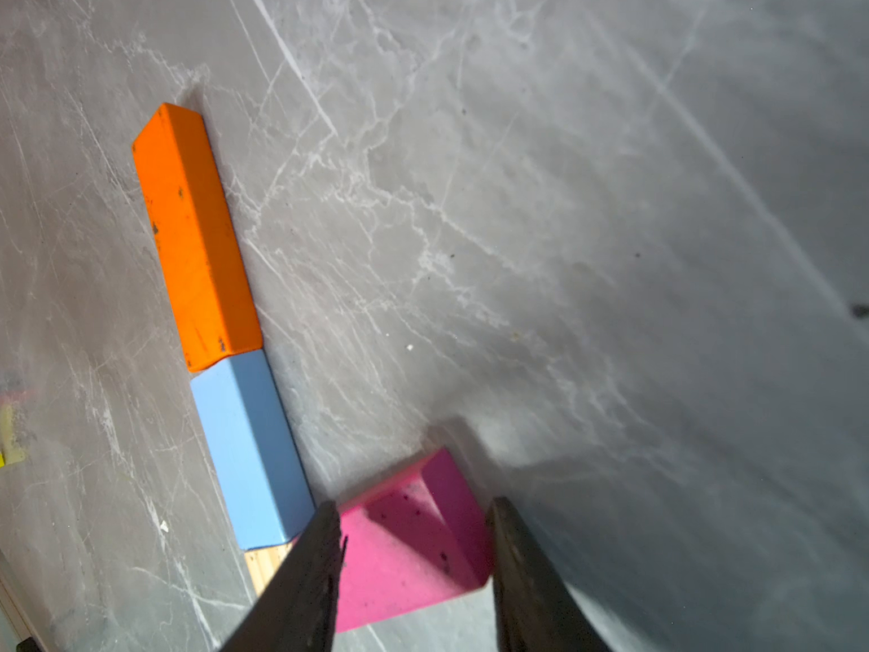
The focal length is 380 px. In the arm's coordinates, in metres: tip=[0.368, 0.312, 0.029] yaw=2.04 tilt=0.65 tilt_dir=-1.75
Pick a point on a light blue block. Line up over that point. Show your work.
Light blue block: at (238, 403)
Spot straight below the gripper: (419, 522)
Gap right in the picture ≈ -0.069 m
Gap up in the picture ≈ 0.016 m
Picture right, in the arm's axes = (cos(yaw), sin(yaw)) = (cos(2.04), sin(2.04)) = (-0.452, 0.892)
Picture up, in the arm's axes = (-sin(yaw), cos(yaw)) = (-0.892, -0.452)
Move = gap right × picture right + gap up × picture up = -0.069 × (-0.452, 0.892) + 0.016 × (-0.892, -0.452) = (0.017, -0.069) m
Goal = tip + move = (0.368, 0.312) + (0.017, -0.069) = (0.385, 0.243) m
Length of the move = √(0.017² + (-0.069)²) = 0.071 m
Lined up to begin with (within 0.02 m)? 0.071 ≥ 0.02, so no
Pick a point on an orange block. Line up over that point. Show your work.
Orange block: at (211, 302)
Spot straight below the gripper: (419, 522)
Gap right in the picture ≈ -0.082 m
Gap up in the picture ≈ 0.047 m
Picture right, in the arm's axes = (cos(yaw), sin(yaw)) = (cos(2.04), sin(2.04)) = (-0.452, 0.892)
Picture up, in the arm's axes = (-sin(yaw), cos(yaw)) = (-0.892, -0.452)
Move = gap right × picture right + gap up × picture up = -0.082 × (-0.452, 0.892) + 0.047 × (-0.892, -0.452) = (-0.005, -0.094) m
Goal = tip + move = (0.368, 0.312) + (-0.005, -0.094) = (0.363, 0.218) m
Length of the move = √((-0.005)² + (-0.094)²) = 0.094 m
Lined up to begin with (within 0.02 m)? 0.094 ≥ 0.02, so no
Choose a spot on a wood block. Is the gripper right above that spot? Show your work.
Wood block: at (264, 559)
Spot straight below the gripper: (419, 522)
Gap right in the picture ≈ -0.061 m
Gap up in the picture ≈ -0.033 m
Picture right, in the arm's axes = (cos(yaw), sin(yaw)) = (cos(2.04), sin(2.04)) = (-0.452, 0.892)
Picture up, in the arm's axes = (-sin(yaw), cos(yaw)) = (-0.892, -0.452)
Move = gap right × picture right + gap up × picture up = -0.061 × (-0.452, 0.892) + (-0.033) × (-0.892, -0.452) = (0.057, -0.039) m
Goal = tip + move = (0.368, 0.312) + (0.057, -0.039) = (0.425, 0.273) m
Length of the move = √(0.057² + (-0.039)²) = 0.069 m
Lined up (within 0.02 m)? 0.069 ≥ 0.02, so no
